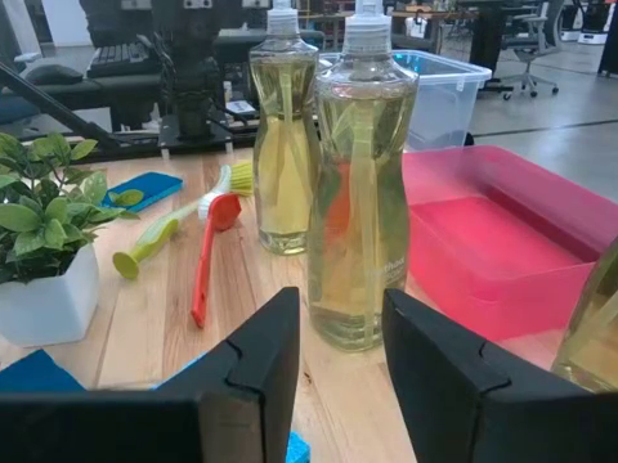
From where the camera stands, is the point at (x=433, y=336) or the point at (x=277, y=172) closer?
the point at (x=433, y=336)
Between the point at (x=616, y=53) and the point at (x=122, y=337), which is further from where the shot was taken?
the point at (x=616, y=53)
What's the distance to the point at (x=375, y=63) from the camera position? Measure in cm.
24 centimetres
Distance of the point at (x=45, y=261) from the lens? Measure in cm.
29 centimetres
